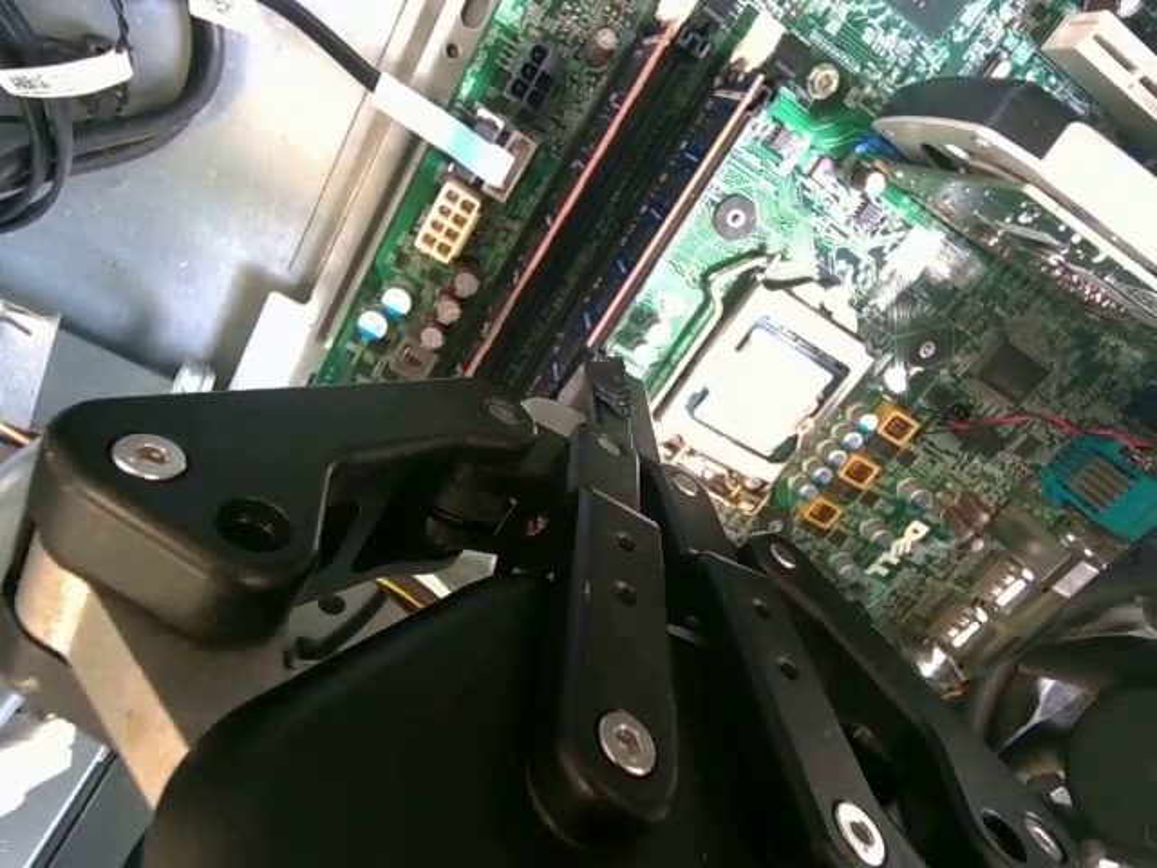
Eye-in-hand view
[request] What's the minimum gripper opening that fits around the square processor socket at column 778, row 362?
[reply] 2.1 inches
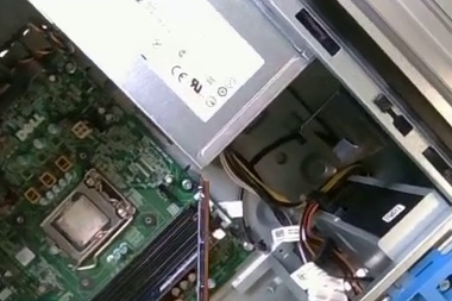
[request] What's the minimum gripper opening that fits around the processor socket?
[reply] 2.6 inches
